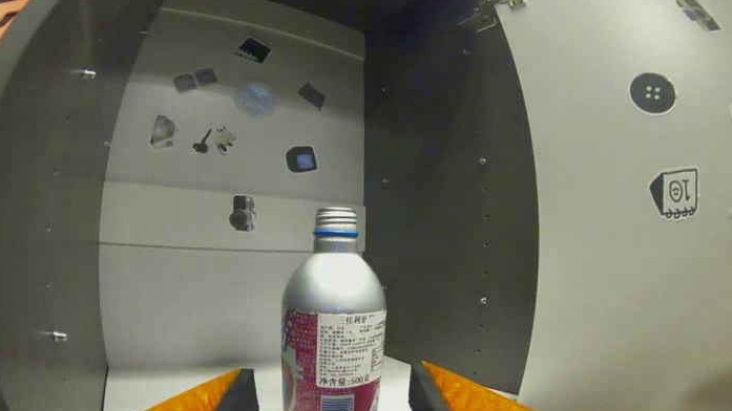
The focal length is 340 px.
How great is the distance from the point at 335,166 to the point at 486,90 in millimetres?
239

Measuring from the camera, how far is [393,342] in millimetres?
405

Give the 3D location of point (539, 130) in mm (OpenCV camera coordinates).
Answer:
(162, -79, 276)

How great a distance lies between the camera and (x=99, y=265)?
0.892 feet

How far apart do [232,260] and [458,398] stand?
1.039 feet

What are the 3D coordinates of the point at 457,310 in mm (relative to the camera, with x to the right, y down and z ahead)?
(101, 127, 336)

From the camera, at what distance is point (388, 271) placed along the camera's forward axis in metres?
0.434

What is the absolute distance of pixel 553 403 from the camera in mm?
209

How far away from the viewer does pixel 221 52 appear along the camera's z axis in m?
0.392

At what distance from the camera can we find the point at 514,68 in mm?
304

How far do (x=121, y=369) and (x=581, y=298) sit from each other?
475 mm

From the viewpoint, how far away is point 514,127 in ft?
1.004

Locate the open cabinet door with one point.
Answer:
[635,278]

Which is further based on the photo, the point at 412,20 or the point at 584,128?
the point at 412,20

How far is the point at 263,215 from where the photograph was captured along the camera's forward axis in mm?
389

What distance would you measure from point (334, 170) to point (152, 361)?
1.229ft

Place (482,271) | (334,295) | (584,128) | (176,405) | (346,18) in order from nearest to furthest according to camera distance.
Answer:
(176,405), (334,295), (584,128), (482,271), (346,18)

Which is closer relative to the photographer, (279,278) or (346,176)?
(279,278)

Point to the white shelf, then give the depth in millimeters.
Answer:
[152,388], 243 millimeters
